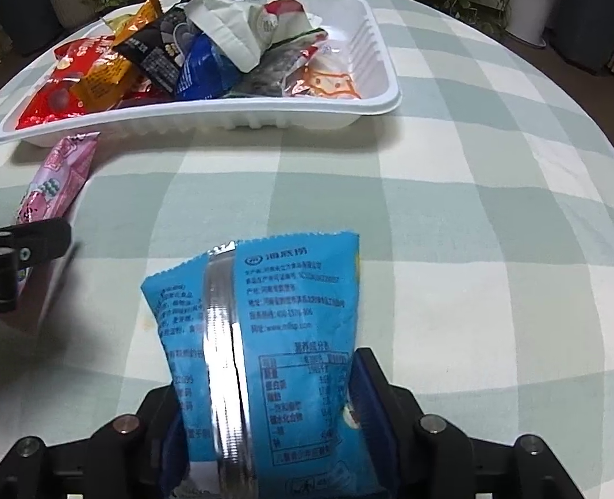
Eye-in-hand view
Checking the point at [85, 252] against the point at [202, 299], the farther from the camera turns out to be the point at [85, 252].
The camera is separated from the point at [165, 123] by 181 mm.
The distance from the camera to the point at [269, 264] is 102 mm.
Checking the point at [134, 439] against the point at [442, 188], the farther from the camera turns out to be the point at [442, 188].
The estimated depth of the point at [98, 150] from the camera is 188 mm.
